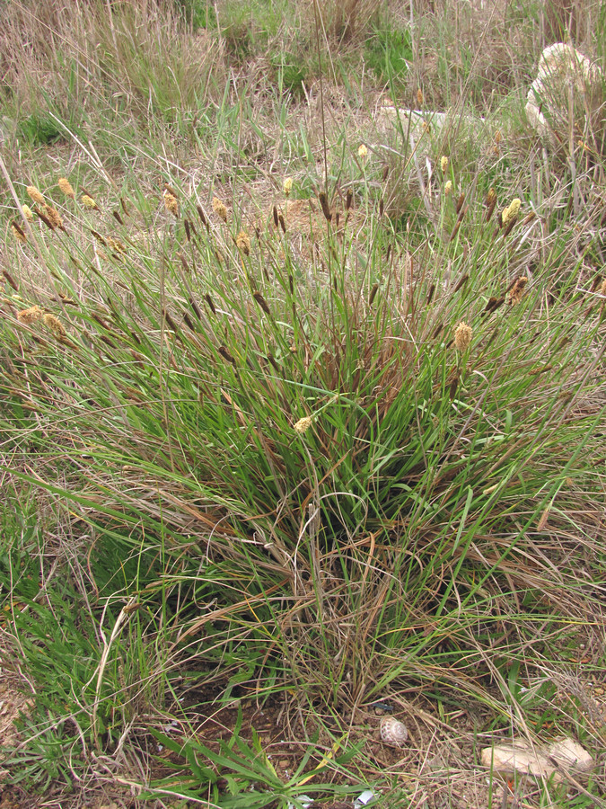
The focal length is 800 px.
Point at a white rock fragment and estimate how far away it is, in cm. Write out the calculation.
Location: (538, 759)
Edges: (480, 758), (592, 760)
Size in pixels = √((592 − 480)² + (760 − 758)²) = 112 px
Real size ≈ 11.0 cm
Distance from the camera = focal length × real size ÷ size in pixels = 800 × 11.0 ÷ 112 = 78.6 cm
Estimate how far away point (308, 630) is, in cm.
84.6
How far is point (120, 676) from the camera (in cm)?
82.4
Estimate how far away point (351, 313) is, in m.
1.009
